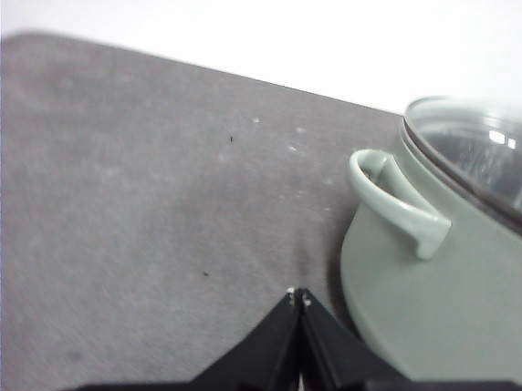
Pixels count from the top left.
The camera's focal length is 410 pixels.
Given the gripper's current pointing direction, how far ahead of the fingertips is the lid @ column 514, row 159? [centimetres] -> 22.8 centimetres more.
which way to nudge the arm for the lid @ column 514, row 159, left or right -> Right for the lid @ column 514, row 159.
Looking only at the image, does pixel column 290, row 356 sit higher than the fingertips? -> No.
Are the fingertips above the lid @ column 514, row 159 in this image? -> No.
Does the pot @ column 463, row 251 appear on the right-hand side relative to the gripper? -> yes
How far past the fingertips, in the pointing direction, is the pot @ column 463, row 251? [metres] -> 0.065 metres more.
